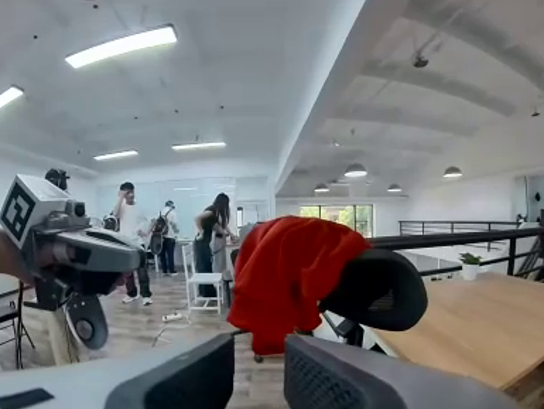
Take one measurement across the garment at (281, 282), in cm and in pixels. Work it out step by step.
Real size ≈ 16.8 cm
Edges: (251, 330), (321, 220)
Size in pixels = √((321 - 251)² + (330 - 220)²) = 130 px
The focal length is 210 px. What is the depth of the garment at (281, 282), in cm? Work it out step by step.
Depth = focal length × real size / size in pixels = 210 × 16.8 / 130 = 27.1 cm
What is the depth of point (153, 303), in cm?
287.7
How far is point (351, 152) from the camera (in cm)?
576.8
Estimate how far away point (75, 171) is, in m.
4.737
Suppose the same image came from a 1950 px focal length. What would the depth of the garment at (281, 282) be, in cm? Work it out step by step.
Depth = focal length × real size / size in pixels = 1950 × 16.8 / 130 = 252.0 cm
